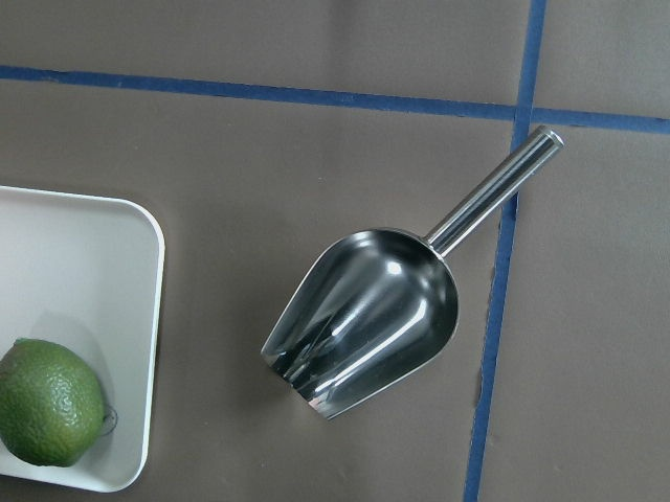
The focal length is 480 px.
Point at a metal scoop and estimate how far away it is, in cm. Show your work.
Location: (371, 314)
Opposite edges: (295, 388), (552, 131)
Size in pixels = sqrt((552 - 295)^2 + (388 - 131)^2) = 363 px
Actual size: about 23.4 cm
Distance = focal length * actual size / size in pixels = 480 * 23.4 / 363 = 30.9 cm
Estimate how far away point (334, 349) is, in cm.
32.5
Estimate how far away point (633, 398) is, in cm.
33.4
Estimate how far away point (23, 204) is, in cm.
36.6
